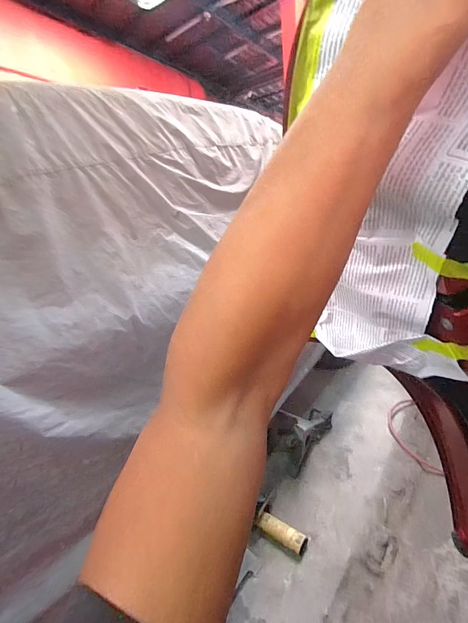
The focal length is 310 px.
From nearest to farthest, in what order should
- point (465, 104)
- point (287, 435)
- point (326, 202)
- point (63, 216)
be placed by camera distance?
point (326, 202) → point (465, 104) → point (63, 216) → point (287, 435)

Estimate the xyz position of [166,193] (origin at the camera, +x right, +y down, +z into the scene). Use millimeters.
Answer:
(-183, -317, 824)

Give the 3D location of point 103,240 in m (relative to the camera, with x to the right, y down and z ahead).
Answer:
(-0.292, -0.158, 0.684)

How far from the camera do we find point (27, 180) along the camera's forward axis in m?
0.607

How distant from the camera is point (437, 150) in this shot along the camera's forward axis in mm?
190

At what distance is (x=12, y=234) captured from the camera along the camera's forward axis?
56.6 cm

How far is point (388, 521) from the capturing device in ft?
3.173

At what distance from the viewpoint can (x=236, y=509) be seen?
14.8 cm

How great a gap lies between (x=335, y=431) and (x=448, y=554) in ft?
1.624

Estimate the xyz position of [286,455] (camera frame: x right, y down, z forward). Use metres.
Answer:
(0.211, 0.575, 1.222)

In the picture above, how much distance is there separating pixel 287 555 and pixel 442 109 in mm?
1094

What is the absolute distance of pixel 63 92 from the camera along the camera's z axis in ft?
2.392

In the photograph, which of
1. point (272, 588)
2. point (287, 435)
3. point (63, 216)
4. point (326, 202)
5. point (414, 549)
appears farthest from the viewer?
point (287, 435)

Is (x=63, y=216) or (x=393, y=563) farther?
(x=393, y=563)

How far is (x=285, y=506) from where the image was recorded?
3.369ft

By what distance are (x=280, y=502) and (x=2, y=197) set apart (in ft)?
3.784

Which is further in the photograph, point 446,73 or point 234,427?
point 446,73

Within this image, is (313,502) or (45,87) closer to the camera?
(45,87)

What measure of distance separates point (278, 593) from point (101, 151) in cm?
121.0

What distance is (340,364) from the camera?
1.732 metres

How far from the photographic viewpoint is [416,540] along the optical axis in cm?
92.9

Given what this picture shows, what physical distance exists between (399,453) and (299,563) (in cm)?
57.7

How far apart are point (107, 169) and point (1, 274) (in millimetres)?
358
